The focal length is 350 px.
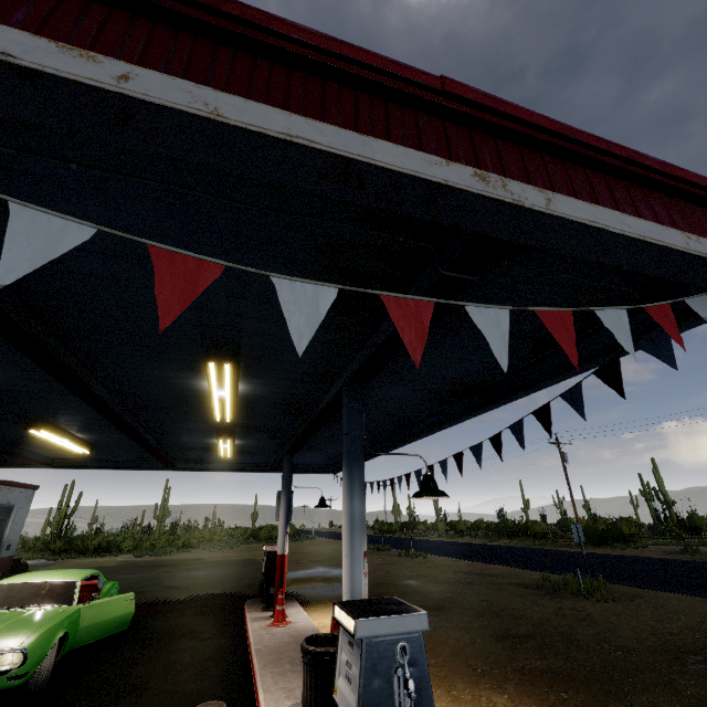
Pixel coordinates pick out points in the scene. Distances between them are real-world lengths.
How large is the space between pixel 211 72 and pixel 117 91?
1.48 feet

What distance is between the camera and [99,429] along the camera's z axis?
25.9 ft

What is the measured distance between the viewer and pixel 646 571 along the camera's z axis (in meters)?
13.4

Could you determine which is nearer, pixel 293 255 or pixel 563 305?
pixel 293 255

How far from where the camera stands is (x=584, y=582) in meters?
10.5

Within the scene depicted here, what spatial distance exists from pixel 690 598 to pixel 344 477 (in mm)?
11393

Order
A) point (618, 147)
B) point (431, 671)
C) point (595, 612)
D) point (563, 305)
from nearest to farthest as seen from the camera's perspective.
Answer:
1. point (618, 147)
2. point (563, 305)
3. point (431, 671)
4. point (595, 612)

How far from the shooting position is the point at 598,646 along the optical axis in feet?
21.0

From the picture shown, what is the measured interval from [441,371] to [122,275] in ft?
12.7

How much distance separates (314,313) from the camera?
1564 mm

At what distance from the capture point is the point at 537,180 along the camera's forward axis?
2131 millimetres

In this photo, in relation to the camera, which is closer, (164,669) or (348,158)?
(348,158)

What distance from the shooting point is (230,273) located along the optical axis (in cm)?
291

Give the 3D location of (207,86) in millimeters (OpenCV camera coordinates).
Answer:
(-658, -1199, 1589)

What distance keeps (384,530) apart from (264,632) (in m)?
54.8

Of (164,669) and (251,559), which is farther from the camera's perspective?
(251,559)

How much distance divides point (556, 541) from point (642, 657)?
25847mm

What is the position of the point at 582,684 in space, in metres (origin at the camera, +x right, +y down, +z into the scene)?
(3.38, 4.88, 5.22)

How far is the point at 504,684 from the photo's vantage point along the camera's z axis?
5438 mm

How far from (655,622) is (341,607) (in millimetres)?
8614

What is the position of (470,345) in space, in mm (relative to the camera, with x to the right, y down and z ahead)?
(1390, -99, 4215)

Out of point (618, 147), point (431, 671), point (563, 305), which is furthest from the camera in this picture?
point (431, 671)

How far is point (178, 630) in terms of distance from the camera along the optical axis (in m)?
8.59
